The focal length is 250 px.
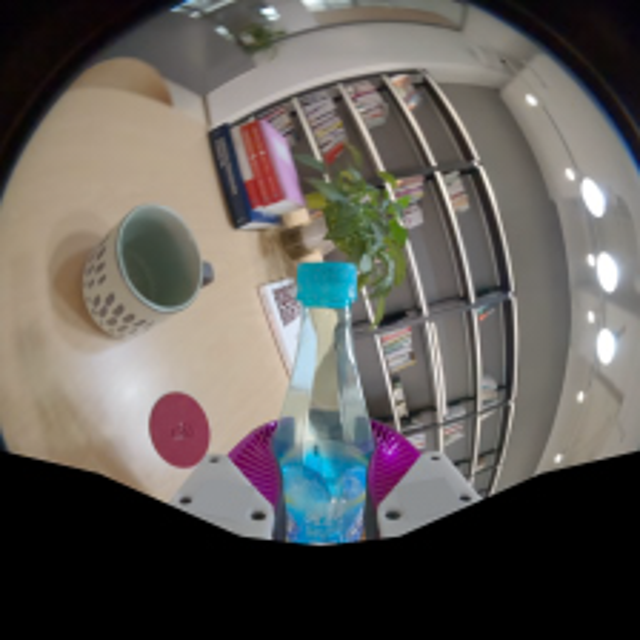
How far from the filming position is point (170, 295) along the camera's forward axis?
21.1cm

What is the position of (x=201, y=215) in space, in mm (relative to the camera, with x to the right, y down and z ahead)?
(-197, -170, 352)

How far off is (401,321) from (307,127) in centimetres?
175.0

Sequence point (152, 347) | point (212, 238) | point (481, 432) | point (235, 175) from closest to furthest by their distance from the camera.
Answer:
1. point (152, 347)
2. point (212, 238)
3. point (235, 175)
4. point (481, 432)

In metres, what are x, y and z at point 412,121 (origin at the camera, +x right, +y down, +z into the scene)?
(0.721, -1.553, 1.377)

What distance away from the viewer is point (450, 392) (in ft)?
7.268

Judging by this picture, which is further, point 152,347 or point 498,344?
point 498,344

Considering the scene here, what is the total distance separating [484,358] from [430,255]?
1147mm

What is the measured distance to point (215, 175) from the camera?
1.334 ft

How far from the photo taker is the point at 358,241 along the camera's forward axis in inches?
22.12

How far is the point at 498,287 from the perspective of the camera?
6.009 ft

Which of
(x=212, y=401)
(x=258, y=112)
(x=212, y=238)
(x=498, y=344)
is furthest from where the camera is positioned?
(x=498, y=344)

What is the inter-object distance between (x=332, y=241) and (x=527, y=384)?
2.840 meters

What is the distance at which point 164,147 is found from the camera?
0.261 m

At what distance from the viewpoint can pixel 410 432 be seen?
2095mm

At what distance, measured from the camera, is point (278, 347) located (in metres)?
0.511

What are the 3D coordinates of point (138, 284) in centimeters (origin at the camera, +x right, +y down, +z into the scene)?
(-19.9, -3.8, 21.6)

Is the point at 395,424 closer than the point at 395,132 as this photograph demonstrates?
No

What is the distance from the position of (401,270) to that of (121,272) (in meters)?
0.720

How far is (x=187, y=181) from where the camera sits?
322 mm

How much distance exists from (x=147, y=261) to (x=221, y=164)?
31.0 cm

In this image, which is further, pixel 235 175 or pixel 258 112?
pixel 258 112

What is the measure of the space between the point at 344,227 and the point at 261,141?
0.271m
